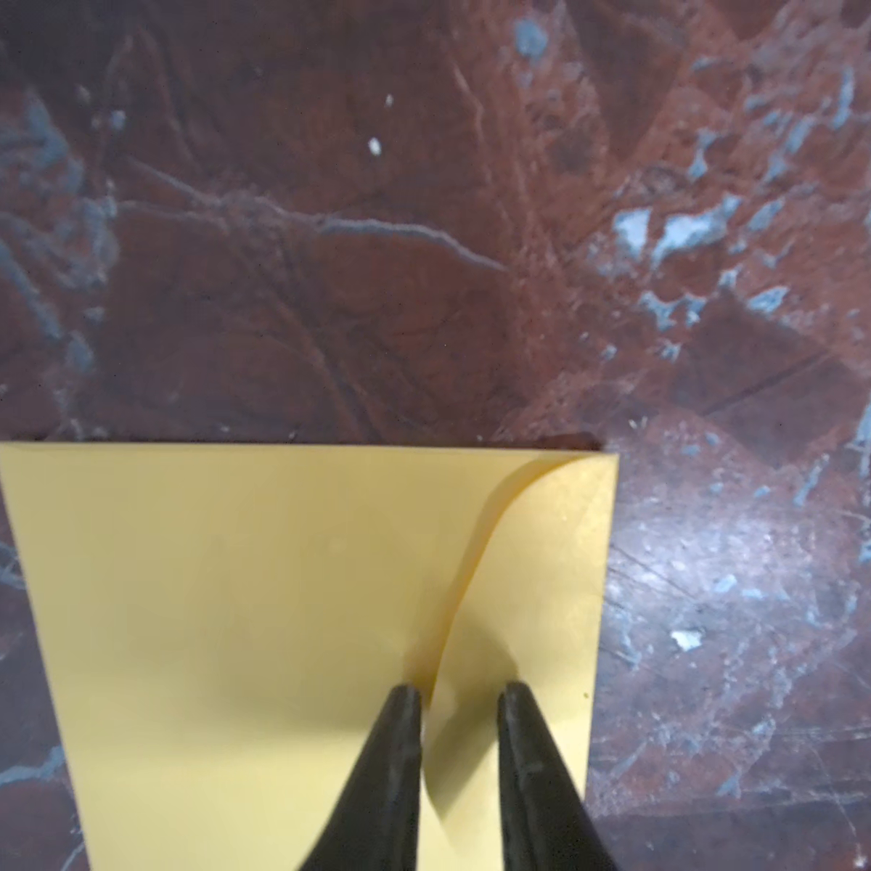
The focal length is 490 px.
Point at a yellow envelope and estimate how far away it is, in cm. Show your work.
Pixel: (252, 582)
Opposite edges: (43, 657), (595, 661)
Size in the image = √((595 − 43)² + (661 − 657)²) = 552 px
True size ≈ 11.0 cm
Distance from the camera = focal length × true size ÷ size in the image = 490 × 11.0 ÷ 552 = 9.8 cm
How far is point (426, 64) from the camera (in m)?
0.073
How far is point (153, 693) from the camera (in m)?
0.098
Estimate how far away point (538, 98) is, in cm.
7.4
